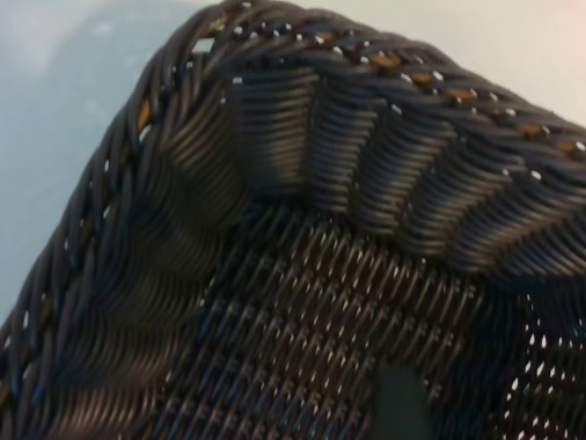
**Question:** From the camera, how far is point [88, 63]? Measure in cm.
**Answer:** 29 cm

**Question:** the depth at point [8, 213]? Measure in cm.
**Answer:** 28 cm

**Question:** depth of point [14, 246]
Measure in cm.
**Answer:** 28 cm

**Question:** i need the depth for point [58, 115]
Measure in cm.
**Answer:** 29 cm

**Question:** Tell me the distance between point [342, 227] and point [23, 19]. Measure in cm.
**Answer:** 19 cm

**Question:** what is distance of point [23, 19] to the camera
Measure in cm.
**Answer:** 29 cm

